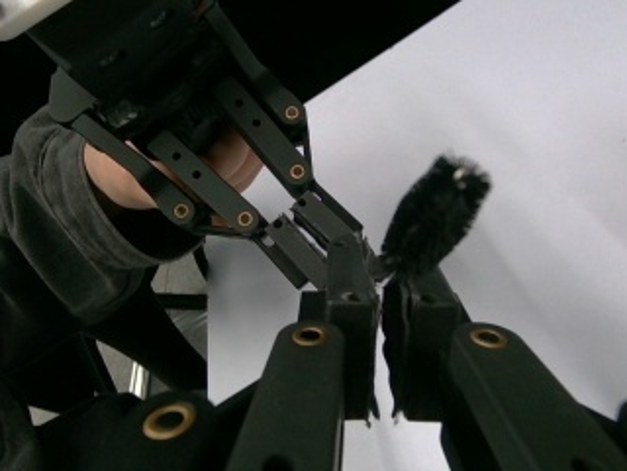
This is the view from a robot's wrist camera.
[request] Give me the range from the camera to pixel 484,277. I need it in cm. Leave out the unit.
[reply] 24
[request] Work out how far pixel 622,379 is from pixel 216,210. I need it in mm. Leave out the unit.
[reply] 180
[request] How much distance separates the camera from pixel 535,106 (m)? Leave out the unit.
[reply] 0.29
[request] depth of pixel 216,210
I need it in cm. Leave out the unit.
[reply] 16
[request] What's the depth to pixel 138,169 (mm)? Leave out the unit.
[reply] 161
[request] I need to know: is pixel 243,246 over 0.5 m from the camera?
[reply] nope
